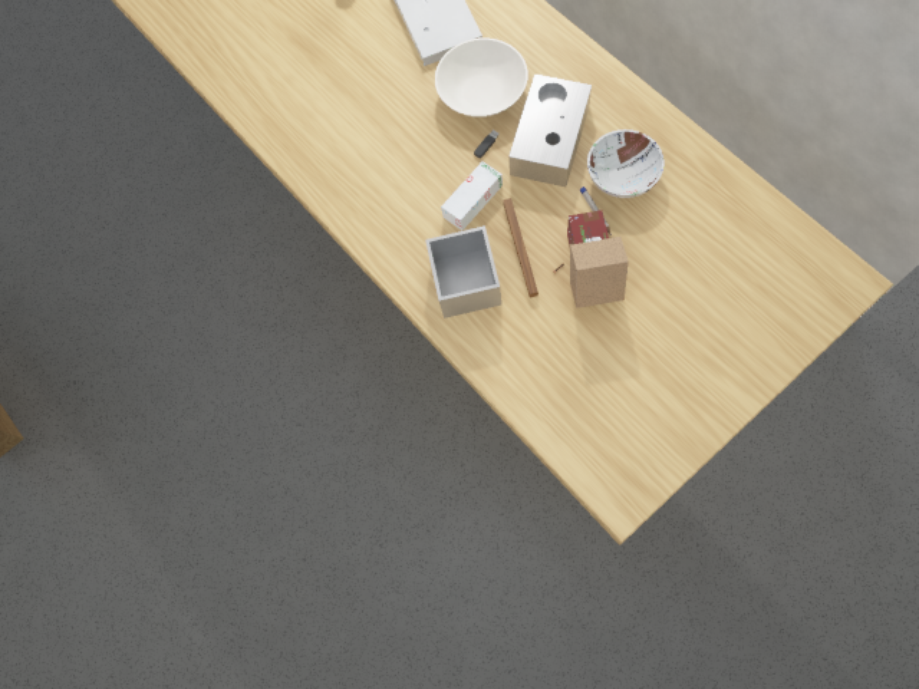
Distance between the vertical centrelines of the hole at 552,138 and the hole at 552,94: 8 cm
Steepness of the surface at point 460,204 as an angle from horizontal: 1 degree
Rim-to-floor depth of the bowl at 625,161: 4 cm
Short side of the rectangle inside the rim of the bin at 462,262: 8 cm
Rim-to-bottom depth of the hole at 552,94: 2 cm
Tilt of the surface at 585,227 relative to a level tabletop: 0 degrees
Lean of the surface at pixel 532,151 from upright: 90 degrees
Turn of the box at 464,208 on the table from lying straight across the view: 50 degrees
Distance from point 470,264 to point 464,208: 8 cm
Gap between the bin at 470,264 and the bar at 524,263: 4 cm
